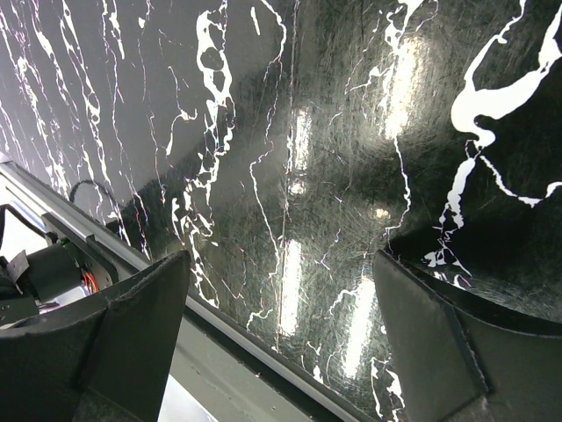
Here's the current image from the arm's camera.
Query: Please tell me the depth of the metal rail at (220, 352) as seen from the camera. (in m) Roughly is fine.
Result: The depth is 0.29 m.
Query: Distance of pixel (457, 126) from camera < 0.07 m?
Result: no
